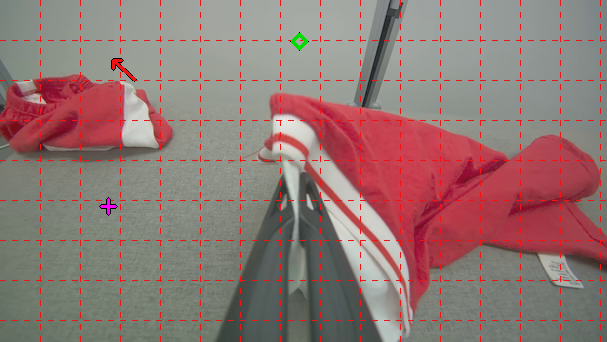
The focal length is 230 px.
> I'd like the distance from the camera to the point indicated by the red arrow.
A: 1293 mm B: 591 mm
B
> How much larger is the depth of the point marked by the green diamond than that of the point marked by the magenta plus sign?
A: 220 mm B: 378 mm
B
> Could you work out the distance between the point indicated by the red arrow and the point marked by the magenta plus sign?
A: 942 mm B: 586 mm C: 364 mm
B
